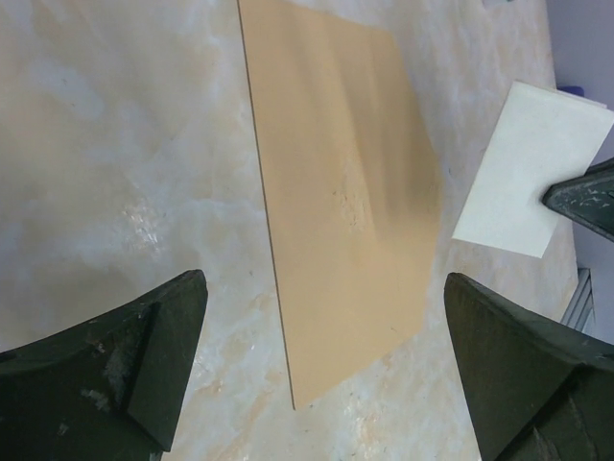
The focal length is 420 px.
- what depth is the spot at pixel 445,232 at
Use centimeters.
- 34.9 cm
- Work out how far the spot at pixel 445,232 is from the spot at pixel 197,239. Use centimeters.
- 23.2 cm
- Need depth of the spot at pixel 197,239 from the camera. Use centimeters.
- 18.8 cm
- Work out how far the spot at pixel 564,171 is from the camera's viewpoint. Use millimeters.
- 237 mm
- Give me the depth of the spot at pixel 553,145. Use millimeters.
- 230 mm
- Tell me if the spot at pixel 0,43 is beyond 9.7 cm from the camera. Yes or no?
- yes
